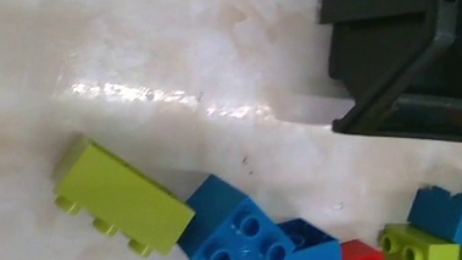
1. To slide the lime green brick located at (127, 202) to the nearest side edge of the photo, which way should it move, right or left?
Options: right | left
left
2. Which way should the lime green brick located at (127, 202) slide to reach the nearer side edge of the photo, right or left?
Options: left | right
left
